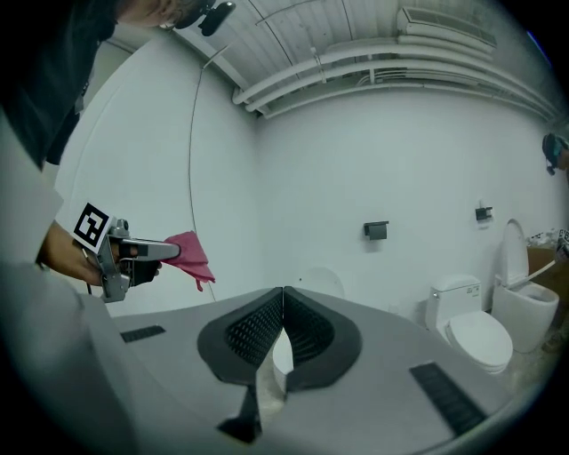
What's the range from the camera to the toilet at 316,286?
32.3 inches.
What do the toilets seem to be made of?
They seem to be made of glossy white ceramic.
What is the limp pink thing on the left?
It is a cloth held by a gripper.
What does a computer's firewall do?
It filters network traffic to block unwanted connections.
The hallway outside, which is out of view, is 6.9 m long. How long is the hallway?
6.9 m
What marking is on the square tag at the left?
It has a black and white blocky marker pattern.
